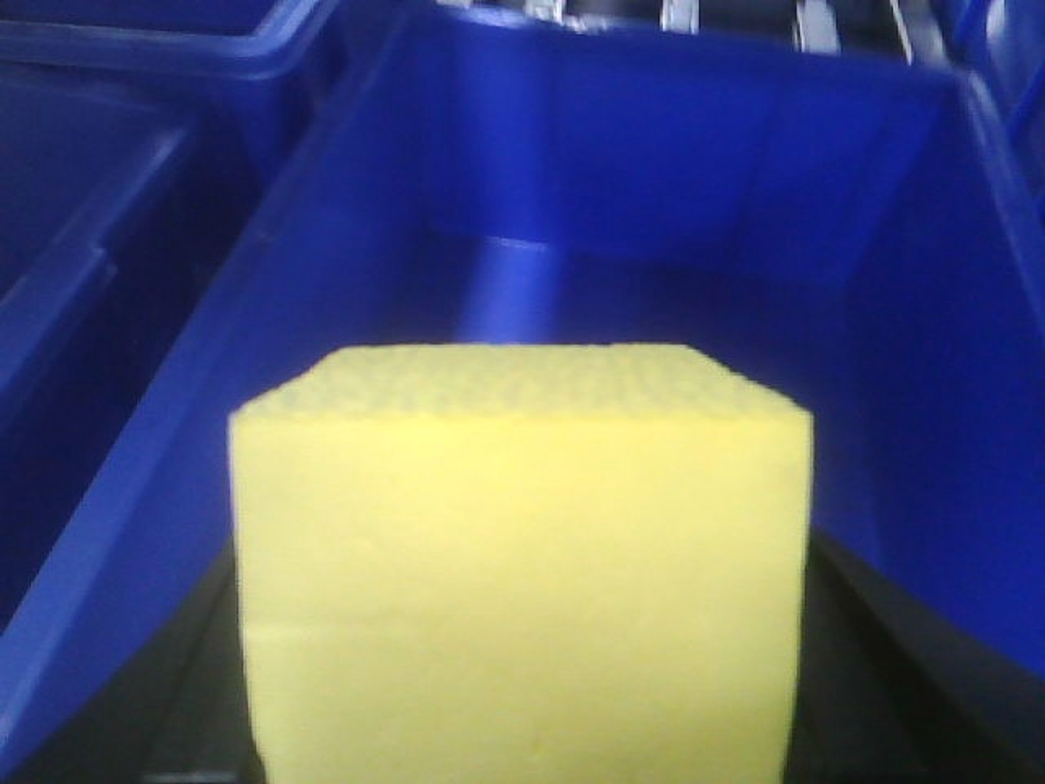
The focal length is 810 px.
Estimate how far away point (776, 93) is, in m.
0.477
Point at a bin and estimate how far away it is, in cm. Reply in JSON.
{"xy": [686, 182], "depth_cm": 52.7}
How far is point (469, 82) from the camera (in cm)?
50.2
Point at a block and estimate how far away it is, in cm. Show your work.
Pixel: (523, 557)
Edge pixels: (237, 564), (804, 564)
Apparent span = 804 − 237 = 567 px
Real span ≈ 5.7 cm
Distance from the camera = focal length × real span / apparent span = 810 × 5.7 / 567 = 8.1 cm
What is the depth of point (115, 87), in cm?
41.2
